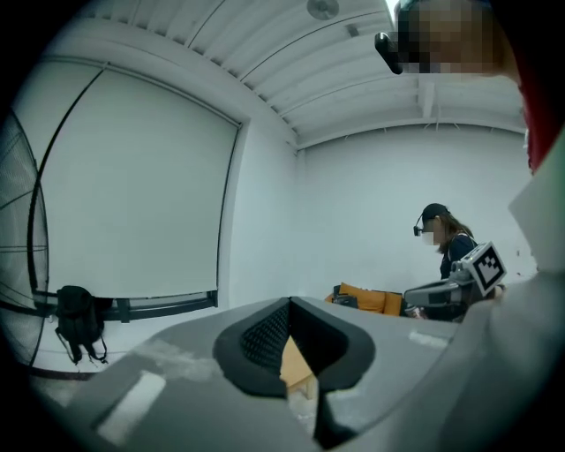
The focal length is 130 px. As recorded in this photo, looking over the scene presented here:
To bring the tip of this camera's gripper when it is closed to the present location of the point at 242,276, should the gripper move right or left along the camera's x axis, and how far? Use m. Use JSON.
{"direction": "left", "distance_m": 0.413}

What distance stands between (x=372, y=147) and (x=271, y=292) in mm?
2258

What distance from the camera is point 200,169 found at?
1.065m

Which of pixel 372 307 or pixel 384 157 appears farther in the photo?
pixel 384 157

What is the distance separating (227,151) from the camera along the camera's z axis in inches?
50.10

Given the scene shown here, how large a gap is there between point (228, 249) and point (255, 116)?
1.544m

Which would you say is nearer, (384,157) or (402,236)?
(402,236)

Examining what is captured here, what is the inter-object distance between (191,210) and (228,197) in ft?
1.233

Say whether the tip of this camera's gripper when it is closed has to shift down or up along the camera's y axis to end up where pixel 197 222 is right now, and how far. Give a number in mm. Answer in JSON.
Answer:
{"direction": "up", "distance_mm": 102}

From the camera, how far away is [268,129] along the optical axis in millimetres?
1505

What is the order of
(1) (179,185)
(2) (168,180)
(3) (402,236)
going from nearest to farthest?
(2) (168,180) → (1) (179,185) → (3) (402,236)

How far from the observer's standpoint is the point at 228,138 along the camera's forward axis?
126.6cm

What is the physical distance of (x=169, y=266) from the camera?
0.858m

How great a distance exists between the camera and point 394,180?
124.5 cm

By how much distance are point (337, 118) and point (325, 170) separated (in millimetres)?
770

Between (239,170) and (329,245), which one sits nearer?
(239,170)

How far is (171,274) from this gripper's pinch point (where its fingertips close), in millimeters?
1250

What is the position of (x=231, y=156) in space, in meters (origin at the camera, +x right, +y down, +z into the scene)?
(-0.586, -0.787, 1.320)

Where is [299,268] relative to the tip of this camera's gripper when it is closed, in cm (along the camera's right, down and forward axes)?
(20.4, 52.8, 170.4)

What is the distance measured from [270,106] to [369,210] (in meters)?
1.810

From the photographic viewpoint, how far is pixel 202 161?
1072mm

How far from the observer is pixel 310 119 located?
1551mm

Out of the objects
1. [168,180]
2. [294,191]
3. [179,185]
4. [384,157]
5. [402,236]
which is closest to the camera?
[168,180]

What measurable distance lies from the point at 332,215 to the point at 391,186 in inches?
31.49

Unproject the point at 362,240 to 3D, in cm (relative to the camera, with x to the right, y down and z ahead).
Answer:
(89.8, 15.2, 140.8)

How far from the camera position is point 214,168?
1.172 metres

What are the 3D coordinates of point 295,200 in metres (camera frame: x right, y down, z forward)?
(0.160, -0.398, 1.958)
